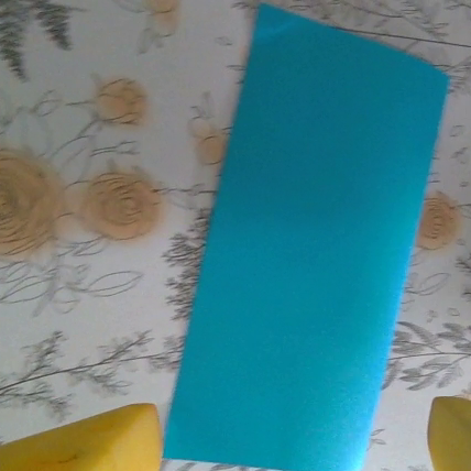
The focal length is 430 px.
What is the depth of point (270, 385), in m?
0.193
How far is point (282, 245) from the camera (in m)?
0.191
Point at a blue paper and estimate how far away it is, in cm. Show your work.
Pixel: (318, 208)
Edge pixels: (260, 465), (356, 37)
Span in the image = √((356 - 260)² + (465 - 37)²) = 439 px
Actual span ≈ 20.1 cm
Distance = focal length · actual span / span in the image = 430 · 20.1 / 439 = 19.7 cm
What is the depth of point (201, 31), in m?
0.174
